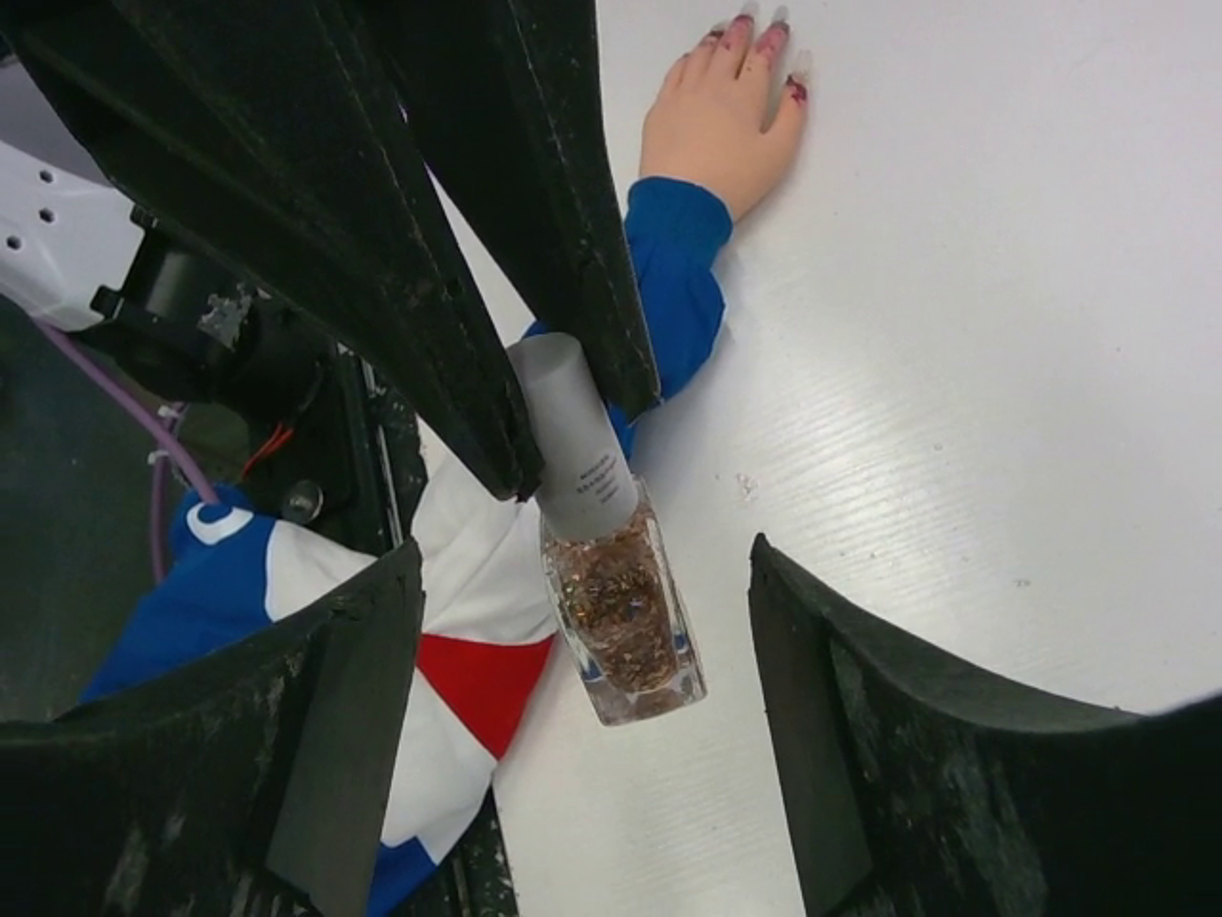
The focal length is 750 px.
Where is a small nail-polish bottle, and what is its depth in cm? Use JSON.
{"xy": [613, 591], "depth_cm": 11.9}
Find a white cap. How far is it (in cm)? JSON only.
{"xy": [587, 495], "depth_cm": 11.3}
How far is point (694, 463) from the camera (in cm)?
38.6
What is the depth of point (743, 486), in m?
0.374
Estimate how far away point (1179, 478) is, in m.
0.313
